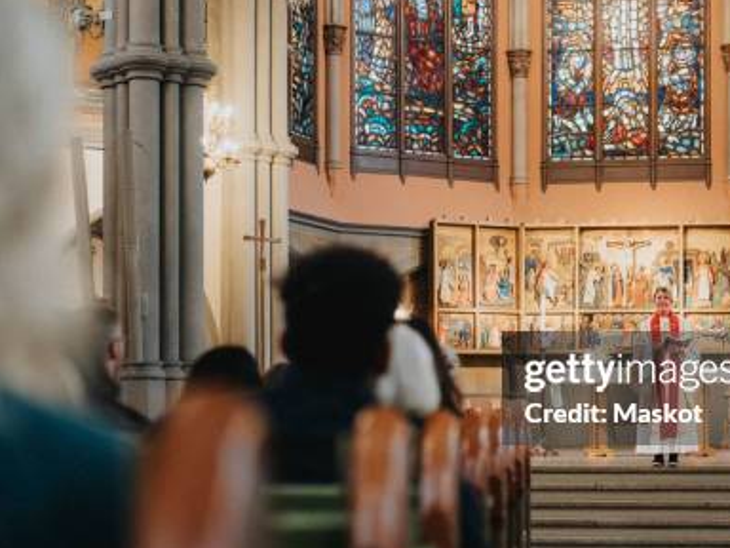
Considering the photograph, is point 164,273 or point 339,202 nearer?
point 164,273

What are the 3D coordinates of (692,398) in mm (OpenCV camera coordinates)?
(3436, 1305, 17606)

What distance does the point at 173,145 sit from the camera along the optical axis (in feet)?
38.6

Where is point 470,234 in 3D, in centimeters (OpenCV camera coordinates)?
(149, -55, 2374)

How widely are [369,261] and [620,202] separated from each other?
21968 mm

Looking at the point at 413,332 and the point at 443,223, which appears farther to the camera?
the point at 443,223

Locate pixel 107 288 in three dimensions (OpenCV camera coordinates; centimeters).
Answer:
(-179, 10, 1178)

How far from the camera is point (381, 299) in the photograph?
346 cm

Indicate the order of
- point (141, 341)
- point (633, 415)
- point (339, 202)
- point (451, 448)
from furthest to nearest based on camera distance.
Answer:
1. point (339, 202)
2. point (633, 415)
3. point (141, 341)
4. point (451, 448)

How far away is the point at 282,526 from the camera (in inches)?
74.0

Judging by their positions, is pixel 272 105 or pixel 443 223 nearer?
pixel 272 105

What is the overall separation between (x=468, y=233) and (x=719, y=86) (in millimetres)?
4668

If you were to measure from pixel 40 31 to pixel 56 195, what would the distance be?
4.8 inches

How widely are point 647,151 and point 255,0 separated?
27.5ft

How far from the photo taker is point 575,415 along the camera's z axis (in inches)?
713

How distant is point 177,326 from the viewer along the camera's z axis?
1175 cm

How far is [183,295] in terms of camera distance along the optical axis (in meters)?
11.8

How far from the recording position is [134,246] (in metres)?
11.4

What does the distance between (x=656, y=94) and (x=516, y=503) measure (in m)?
20.7

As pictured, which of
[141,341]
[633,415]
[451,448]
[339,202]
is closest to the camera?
[451,448]

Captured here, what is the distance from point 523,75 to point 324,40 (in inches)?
135

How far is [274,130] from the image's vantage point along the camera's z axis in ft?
63.5

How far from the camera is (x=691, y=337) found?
1785 centimetres
